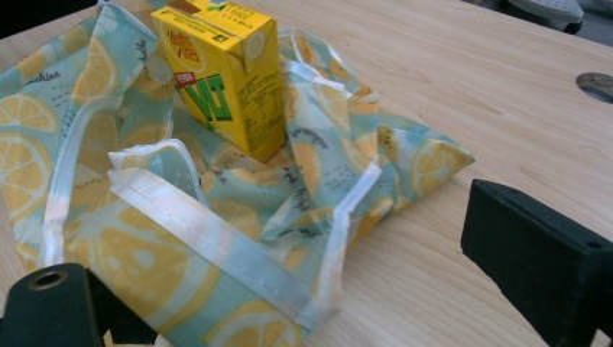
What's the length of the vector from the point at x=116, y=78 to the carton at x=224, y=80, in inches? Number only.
2.7

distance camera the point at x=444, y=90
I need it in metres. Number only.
0.303

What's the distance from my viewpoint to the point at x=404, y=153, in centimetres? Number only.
21.3

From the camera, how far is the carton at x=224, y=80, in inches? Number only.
7.0

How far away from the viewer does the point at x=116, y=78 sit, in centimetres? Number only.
18.7

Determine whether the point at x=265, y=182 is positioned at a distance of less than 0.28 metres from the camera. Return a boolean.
True

